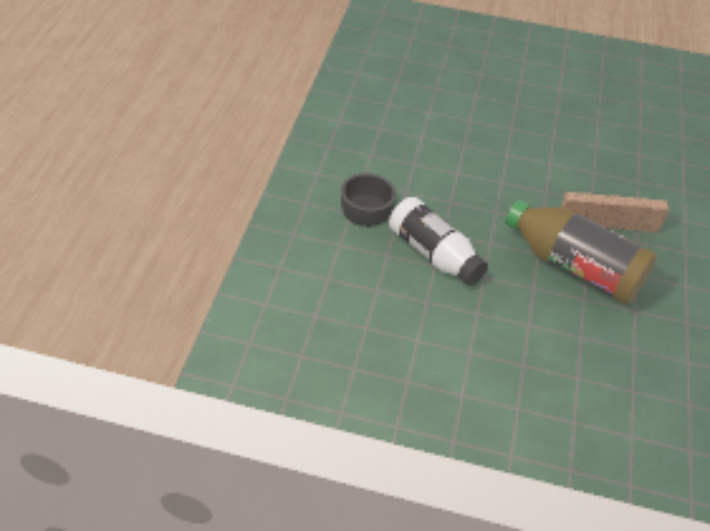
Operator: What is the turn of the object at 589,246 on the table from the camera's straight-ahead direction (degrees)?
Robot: 58
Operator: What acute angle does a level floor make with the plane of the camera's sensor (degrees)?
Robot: 43
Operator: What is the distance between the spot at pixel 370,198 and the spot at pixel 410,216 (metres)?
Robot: 0.082
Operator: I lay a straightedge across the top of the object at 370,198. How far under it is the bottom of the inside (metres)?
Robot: 0.025
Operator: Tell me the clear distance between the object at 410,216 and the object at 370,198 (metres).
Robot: 0.013
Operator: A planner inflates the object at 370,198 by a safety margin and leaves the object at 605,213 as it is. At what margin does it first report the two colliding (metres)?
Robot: 0.183
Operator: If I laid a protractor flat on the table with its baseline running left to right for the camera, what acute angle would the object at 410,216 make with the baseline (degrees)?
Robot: 49
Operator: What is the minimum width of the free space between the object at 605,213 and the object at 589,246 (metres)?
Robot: 0.021
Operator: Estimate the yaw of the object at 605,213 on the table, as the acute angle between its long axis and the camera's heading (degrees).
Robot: 88
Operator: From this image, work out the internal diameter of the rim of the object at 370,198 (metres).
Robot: 0.052
